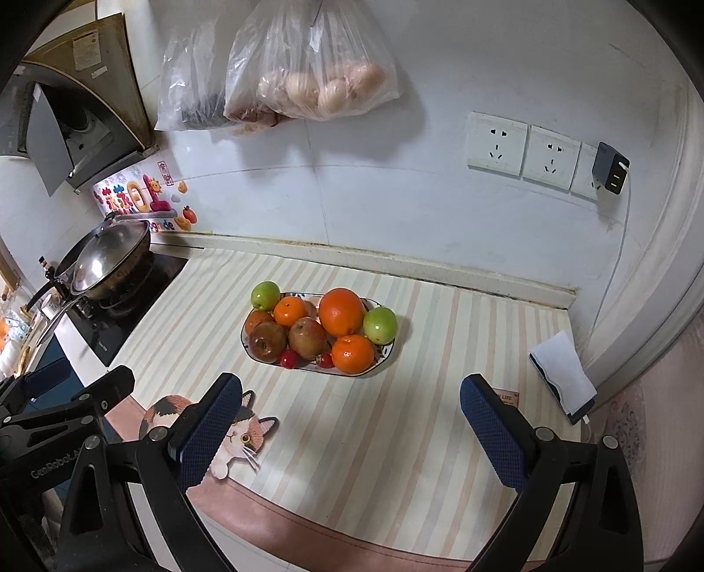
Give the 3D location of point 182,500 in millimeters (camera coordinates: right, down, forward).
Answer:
(-41, 49, 43)

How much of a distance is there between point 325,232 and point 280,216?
0.356 feet

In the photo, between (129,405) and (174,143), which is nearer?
(129,405)

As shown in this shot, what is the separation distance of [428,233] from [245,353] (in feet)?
1.323

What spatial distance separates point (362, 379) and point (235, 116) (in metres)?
0.437

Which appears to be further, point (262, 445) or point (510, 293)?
point (510, 293)

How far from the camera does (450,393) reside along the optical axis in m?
0.383

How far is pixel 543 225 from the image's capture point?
364mm

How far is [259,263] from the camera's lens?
0.646 metres

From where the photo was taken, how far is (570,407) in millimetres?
309

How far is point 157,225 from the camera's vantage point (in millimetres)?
764

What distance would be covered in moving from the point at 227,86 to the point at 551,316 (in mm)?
687

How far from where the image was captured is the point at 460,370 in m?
0.408

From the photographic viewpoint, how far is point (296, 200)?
1.711 ft

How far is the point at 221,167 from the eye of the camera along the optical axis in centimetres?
50.6

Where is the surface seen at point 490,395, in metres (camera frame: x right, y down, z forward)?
(0.055, 0.038, 0.092)

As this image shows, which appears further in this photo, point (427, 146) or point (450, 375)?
point (450, 375)

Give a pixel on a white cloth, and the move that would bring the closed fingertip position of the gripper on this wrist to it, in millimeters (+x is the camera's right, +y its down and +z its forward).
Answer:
(560, 374), offset (355, 91, 218)
